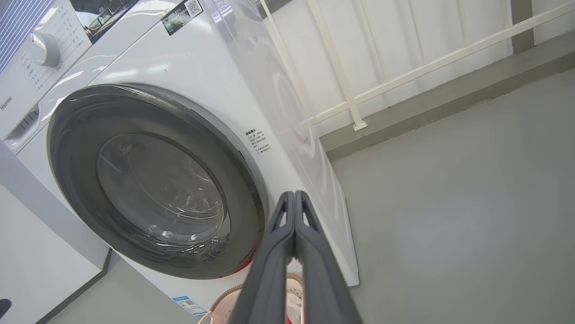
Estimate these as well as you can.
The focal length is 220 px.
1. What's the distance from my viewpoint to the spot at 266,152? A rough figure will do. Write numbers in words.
Three hundred eighty-eight millimetres
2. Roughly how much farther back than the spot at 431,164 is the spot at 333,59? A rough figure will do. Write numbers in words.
Two hundred seventy-nine millimetres
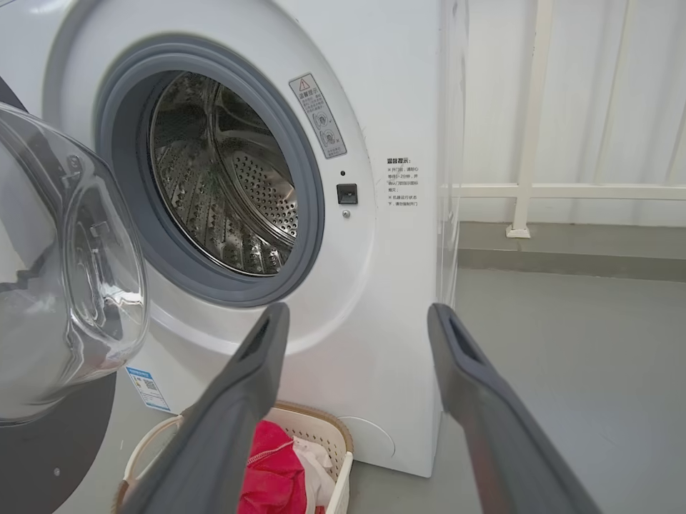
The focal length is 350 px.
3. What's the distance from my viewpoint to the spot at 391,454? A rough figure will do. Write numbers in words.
Four hundred ninety-five millimetres
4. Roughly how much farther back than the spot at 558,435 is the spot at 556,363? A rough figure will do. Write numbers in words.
One hundred sixty-seven millimetres
